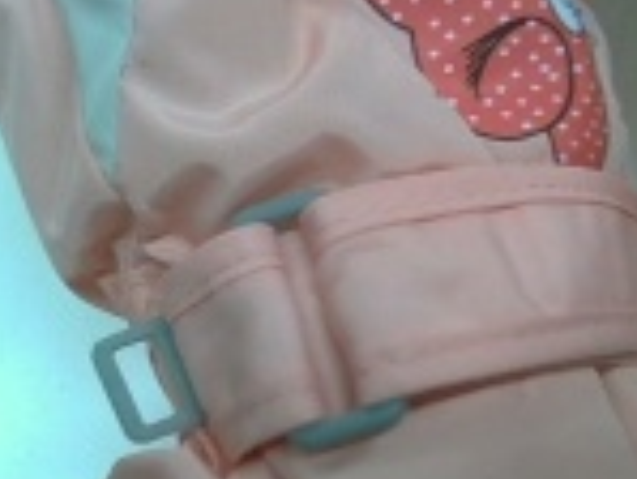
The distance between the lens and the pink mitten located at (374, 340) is 9 cm.
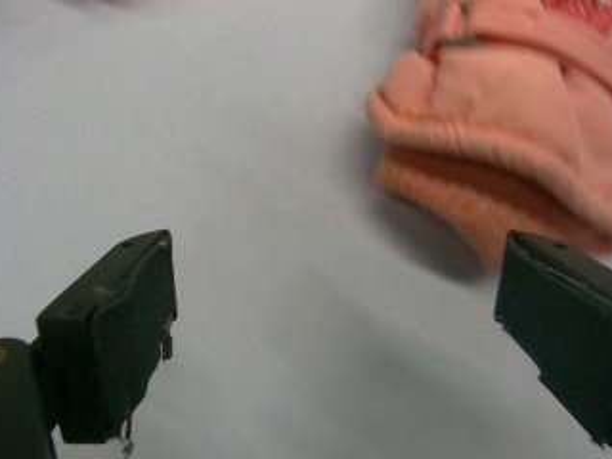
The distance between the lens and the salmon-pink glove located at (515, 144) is 12 cm.
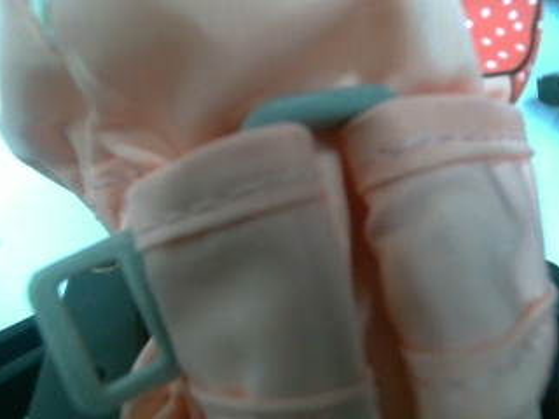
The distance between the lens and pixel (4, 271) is 19 cm.
